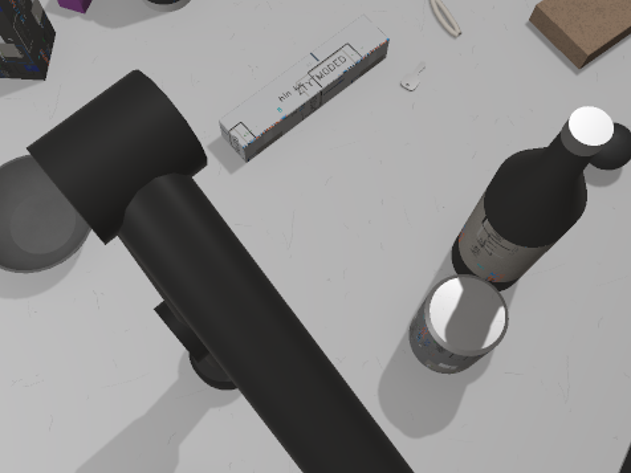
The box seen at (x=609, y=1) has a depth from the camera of 34.3 in.
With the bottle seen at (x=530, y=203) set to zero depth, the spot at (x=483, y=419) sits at 6.0 in.
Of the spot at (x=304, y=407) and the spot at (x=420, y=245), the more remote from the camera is the spot at (x=420, y=245).
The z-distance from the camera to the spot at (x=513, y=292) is 31.0 in.
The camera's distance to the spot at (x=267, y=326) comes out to 13.0 in.
